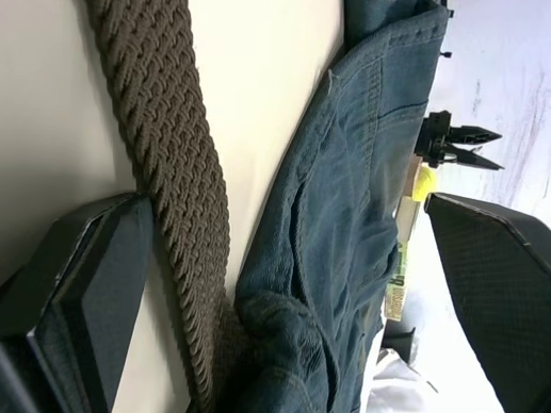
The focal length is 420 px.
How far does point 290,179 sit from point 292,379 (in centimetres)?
8.3

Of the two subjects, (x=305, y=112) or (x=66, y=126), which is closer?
(x=66, y=126)

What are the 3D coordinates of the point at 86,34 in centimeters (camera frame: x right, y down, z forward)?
(-3.4, -3.1, 7.3)

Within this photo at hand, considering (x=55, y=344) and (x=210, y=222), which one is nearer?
(x=55, y=344)

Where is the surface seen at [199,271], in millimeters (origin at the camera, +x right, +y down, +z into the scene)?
(-21, 18, 113)

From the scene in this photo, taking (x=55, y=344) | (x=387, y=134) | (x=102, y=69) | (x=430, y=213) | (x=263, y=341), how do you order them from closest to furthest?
(x=55, y=344)
(x=102, y=69)
(x=430, y=213)
(x=263, y=341)
(x=387, y=134)

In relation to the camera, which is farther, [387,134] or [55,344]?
[387,134]

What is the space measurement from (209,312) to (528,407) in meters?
0.084

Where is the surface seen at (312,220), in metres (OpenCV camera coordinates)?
(0.019, 0.007, 0.221)

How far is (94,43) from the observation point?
0.243ft

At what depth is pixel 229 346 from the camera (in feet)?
0.505

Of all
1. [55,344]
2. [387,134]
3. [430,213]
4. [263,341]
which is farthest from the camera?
[387,134]

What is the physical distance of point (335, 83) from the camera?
212 millimetres

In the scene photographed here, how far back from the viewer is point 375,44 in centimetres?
23.1

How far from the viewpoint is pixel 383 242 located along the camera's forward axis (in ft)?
1.270

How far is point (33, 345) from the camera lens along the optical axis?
0.053 metres

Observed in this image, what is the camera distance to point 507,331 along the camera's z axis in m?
0.074

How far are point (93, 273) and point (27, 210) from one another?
2.4 cm

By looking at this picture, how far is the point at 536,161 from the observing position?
879mm

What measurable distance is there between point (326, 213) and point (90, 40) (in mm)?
179

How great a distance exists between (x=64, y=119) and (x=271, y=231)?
0.379ft

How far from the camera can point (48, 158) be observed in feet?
0.247
